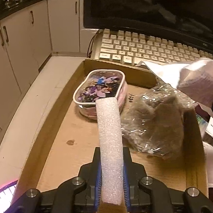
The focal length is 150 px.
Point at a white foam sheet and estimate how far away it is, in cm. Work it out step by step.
Location: (109, 145)
Endpoints: (100, 152), (123, 150)
Size in pixels = sqrt((123 - 100)^2 + (152 - 150)^2) = 23 px
Real size: about 1.5 cm
Depth = focal length * real size / size in pixels = 150 * 1.5 / 23 = 9.8 cm
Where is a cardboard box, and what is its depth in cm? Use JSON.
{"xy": [54, 143], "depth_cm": 19.0}
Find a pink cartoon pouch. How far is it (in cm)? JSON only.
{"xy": [100, 92], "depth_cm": 21.9}
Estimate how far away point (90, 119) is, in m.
0.223
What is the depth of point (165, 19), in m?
0.321
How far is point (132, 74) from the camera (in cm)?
27.5
